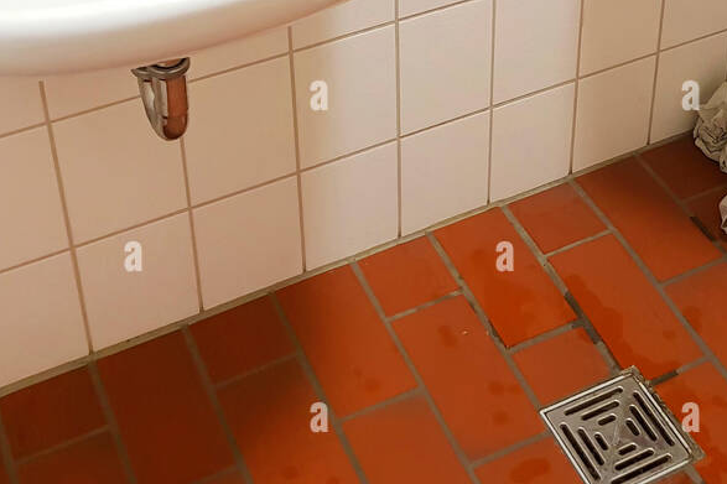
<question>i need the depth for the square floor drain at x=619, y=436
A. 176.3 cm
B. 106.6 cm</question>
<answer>A.</answer>
